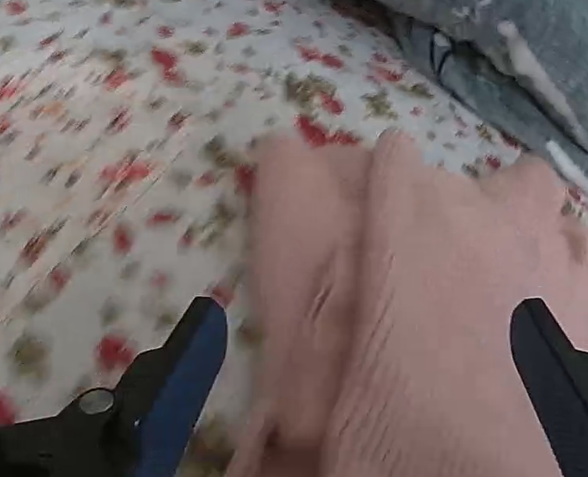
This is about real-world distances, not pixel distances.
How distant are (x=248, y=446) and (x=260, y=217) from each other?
93mm

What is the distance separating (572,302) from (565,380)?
199mm

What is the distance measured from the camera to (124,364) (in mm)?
142

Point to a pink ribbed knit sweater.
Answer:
(439,380)

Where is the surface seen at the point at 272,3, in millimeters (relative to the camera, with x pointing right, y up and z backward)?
(-20, 171, -324)

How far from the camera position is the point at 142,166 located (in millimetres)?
188

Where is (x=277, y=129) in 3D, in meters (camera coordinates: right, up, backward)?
(-0.009, 0.056, -0.247)

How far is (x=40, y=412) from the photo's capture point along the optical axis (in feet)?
0.390

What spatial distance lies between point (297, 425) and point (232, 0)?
280 millimetres

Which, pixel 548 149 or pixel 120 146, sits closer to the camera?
pixel 120 146

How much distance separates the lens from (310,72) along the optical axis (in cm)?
29.6

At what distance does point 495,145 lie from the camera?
0.335m

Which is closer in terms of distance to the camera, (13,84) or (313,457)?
(313,457)

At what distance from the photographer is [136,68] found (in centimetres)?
22.3

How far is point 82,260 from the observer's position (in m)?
0.155

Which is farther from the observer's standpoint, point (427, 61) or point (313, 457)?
point (427, 61)

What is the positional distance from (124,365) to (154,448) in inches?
2.83

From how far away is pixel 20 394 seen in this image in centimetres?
11.9
